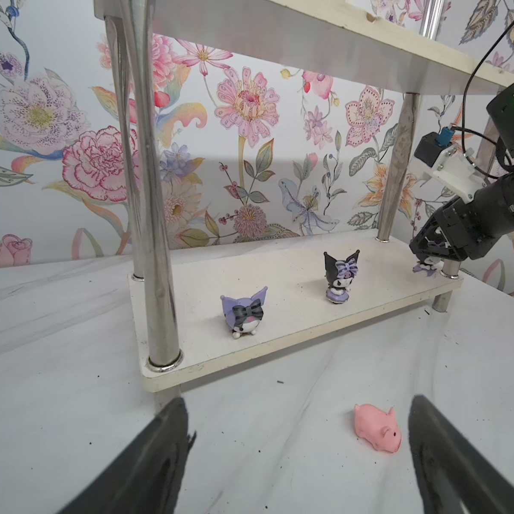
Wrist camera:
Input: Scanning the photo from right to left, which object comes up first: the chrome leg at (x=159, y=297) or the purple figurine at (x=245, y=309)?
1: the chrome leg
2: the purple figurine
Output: 2
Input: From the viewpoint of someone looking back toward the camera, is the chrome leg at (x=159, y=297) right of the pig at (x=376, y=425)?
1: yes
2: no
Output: 1
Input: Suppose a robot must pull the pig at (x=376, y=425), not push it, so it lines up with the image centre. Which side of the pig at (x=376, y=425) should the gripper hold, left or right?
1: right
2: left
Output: 2
